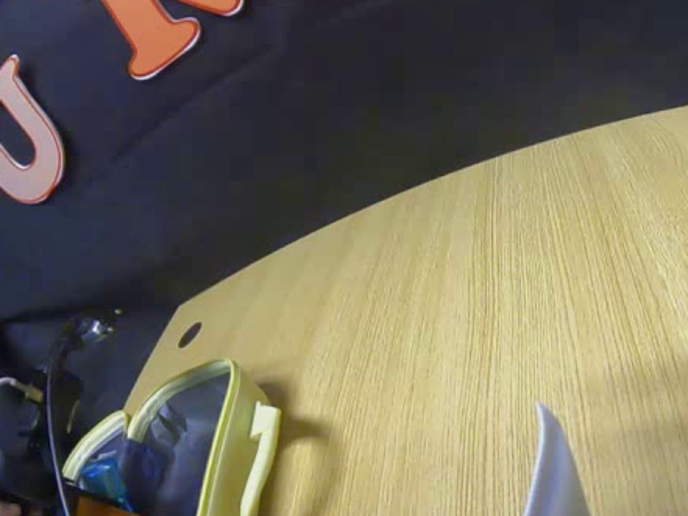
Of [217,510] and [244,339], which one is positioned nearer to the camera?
[217,510]

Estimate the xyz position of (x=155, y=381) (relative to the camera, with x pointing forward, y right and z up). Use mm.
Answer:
(785, -332, -199)

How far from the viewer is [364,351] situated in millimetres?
465

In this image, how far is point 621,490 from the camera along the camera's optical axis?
8.41 inches

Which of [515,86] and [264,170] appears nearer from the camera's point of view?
[515,86]

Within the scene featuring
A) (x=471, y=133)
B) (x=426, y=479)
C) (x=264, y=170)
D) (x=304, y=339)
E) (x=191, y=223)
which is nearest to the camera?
(x=426, y=479)

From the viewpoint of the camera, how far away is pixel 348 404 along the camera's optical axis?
0.419 metres

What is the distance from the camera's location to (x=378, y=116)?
0.626 meters

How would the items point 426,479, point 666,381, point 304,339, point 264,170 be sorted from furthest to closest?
1. point 264,170
2. point 304,339
3. point 426,479
4. point 666,381

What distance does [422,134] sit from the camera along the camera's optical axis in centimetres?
63.7

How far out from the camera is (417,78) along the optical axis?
578 millimetres

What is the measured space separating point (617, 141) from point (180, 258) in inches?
27.60

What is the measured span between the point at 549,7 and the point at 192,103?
451 mm

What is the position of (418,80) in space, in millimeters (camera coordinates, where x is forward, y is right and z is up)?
(580, 68, 247)

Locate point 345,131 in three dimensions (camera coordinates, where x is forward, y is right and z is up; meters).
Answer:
(0.649, -0.011, 0.187)

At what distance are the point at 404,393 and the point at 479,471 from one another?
4.46 inches

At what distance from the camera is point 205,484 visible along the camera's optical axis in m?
0.330

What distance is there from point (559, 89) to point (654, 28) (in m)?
0.147

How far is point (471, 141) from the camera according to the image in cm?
63.1

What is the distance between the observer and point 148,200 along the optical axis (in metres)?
0.769

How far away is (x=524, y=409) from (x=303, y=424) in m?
0.217

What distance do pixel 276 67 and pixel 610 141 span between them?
0.423 meters
